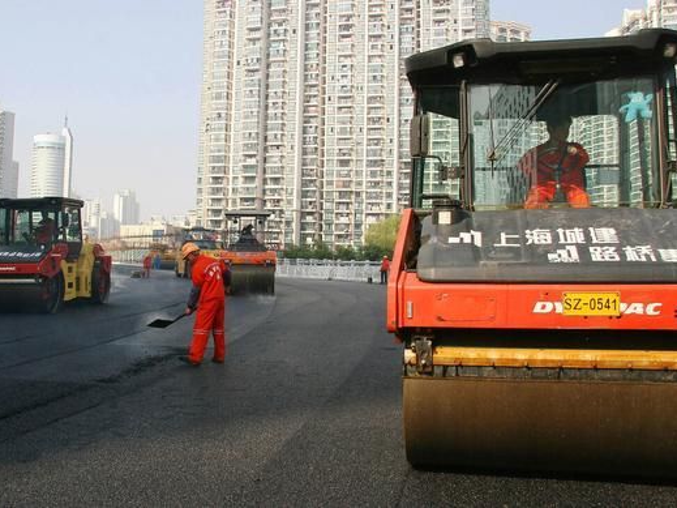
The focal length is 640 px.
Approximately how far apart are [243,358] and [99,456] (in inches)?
155

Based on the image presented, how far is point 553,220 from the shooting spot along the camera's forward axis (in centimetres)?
360

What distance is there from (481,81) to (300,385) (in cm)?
325

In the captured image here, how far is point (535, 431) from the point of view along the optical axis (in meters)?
3.09

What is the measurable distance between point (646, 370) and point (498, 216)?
1155 mm

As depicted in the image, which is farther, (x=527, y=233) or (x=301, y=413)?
(x=301, y=413)

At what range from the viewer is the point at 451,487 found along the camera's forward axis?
3283 millimetres

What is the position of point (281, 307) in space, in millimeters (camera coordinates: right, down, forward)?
(-1382, 1287, 15363)

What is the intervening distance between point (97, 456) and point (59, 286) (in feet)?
34.9

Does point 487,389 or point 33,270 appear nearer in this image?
point 487,389

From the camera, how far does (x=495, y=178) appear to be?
4.31 m

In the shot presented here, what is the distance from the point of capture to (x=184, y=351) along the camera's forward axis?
8.17m

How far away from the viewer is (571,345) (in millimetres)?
3172

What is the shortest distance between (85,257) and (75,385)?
9.49 metres

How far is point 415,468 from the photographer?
3.56 metres

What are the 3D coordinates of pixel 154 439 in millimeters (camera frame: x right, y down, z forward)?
(-1205, 1213, 4169)

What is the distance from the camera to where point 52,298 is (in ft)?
43.1

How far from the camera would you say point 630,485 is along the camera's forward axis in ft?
10.8

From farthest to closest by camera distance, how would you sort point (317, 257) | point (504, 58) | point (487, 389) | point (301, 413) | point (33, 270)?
point (317, 257) → point (33, 270) → point (301, 413) → point (504, 58) → point (487, 389)

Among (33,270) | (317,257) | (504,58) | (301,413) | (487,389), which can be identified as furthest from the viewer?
(317,257)

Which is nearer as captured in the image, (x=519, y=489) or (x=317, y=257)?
(x=519, y=489)

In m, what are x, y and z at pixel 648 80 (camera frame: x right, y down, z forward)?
(1.99, -1.11, 4.13)

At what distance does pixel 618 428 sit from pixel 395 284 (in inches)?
48.8
